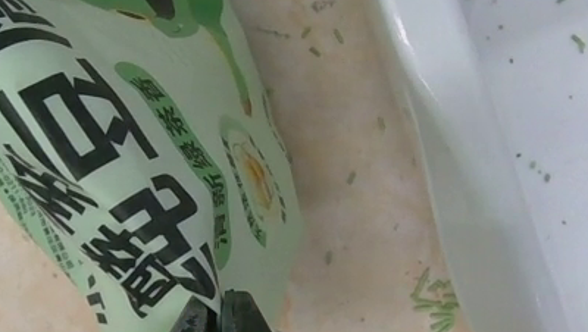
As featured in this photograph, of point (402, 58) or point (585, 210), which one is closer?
point (402, 58)

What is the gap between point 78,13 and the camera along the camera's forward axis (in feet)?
0.489

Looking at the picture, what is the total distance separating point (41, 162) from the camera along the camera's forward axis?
0.125 m

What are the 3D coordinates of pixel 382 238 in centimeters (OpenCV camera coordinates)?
(3.9, 3.3, 28.5)

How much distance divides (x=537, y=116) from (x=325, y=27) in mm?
99

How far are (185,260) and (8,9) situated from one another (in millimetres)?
64

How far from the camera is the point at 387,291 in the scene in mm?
285

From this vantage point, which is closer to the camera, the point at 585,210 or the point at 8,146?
the point at 8,146

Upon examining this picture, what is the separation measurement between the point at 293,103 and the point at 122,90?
149mm

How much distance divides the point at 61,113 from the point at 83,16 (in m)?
0.035

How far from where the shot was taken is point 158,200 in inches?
5.17

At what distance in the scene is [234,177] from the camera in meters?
0.170

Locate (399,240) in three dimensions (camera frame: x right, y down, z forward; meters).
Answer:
(0.046, 0.033, 0.285)

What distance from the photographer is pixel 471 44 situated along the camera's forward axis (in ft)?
0.457

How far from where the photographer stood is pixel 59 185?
0.415 feet

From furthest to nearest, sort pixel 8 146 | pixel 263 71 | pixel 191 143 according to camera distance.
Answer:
pixel 263 71 > pixel 191 143 > pixel 8 146

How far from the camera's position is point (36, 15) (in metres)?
0.136

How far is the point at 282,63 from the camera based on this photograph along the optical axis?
0.929 feet

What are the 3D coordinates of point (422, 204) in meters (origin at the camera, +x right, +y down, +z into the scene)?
(0.056, 0.018, 0.285)

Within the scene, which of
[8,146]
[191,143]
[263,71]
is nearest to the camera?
[8,146]

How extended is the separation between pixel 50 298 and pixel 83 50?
179 millimetres

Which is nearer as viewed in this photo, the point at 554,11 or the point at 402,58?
the point at 402,58
